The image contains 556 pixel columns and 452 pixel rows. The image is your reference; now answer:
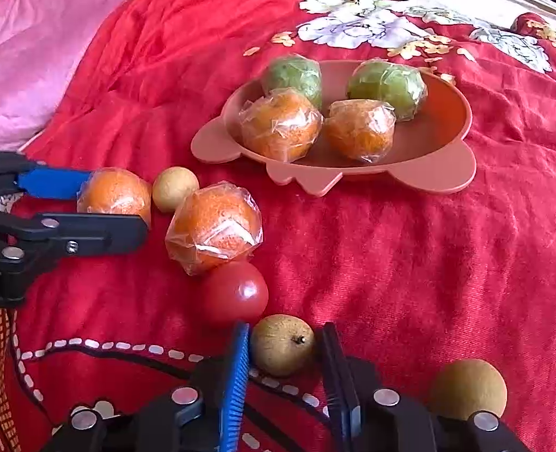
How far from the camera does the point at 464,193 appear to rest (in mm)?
141

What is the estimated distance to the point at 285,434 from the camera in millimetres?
97

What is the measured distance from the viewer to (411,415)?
64 mm

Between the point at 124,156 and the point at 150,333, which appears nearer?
the point at 150,333

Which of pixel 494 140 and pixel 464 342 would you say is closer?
pixel 464 342

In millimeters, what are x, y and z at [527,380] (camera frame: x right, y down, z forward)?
(90, 53, 85)

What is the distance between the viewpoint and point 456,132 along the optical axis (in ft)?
0.513

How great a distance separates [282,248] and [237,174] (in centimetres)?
5.7

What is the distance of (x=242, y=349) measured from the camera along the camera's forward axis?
0.100 metres

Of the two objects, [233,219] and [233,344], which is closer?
[233,344]

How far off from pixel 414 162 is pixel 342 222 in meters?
0.045

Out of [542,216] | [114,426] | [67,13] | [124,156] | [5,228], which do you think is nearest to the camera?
[114,426]

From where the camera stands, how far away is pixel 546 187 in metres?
0.133

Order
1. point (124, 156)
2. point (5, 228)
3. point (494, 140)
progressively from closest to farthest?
point (5, 228)
point (494, 140)
point (124, 156)

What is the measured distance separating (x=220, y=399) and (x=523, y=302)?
116 mm

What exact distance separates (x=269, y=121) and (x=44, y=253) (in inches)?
4.80

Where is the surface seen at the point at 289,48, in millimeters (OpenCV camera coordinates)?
(10, -170, 287)

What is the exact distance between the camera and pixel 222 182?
149 mm

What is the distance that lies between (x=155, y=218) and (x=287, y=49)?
21.1cm

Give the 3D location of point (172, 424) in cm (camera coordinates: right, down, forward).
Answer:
(-2.4, 4.5, 6.4)

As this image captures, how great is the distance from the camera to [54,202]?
0.185m

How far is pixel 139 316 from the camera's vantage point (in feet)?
0.453
